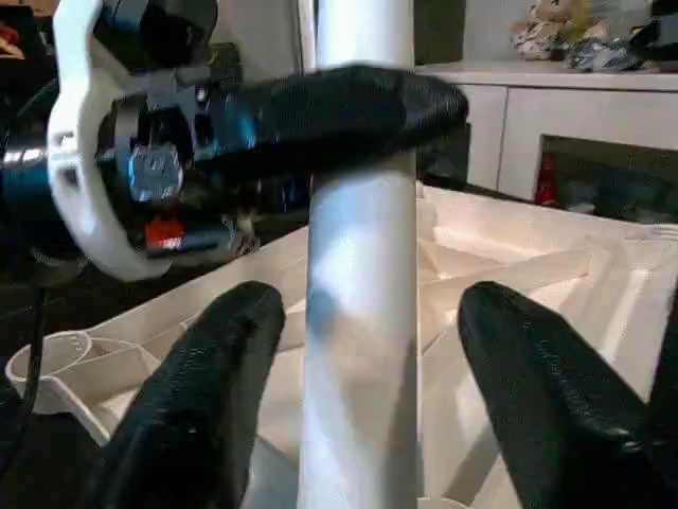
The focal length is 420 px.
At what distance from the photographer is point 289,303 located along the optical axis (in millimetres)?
441

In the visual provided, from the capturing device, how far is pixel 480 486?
0.243 metres

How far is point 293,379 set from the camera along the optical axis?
32.4 cm

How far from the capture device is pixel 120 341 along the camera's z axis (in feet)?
1.211

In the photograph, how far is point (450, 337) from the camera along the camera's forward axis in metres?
0.374
